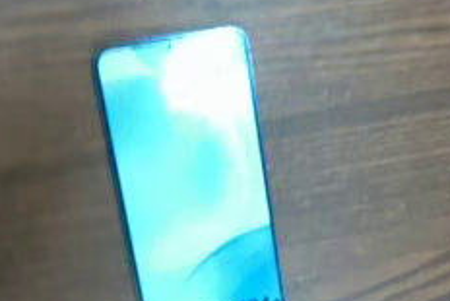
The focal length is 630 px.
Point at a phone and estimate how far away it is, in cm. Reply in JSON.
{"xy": [175, 80], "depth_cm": 30.7}
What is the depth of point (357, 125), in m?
0.337
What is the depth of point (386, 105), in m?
0.338
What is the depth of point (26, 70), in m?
0.301
